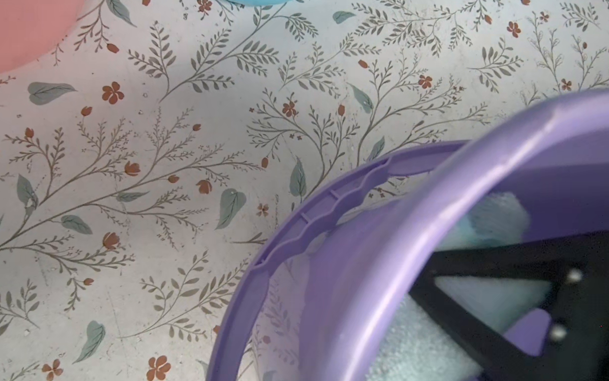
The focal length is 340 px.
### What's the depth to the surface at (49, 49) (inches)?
10.2

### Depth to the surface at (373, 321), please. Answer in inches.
2.4

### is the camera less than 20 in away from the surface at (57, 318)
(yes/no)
Yes.

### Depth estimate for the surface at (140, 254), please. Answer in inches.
9.7

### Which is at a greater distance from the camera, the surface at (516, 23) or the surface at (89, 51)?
surface at (516, 23)

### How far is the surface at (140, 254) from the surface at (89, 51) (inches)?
6.2

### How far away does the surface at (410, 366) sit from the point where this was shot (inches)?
5.2

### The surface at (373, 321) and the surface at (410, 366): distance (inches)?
3.4

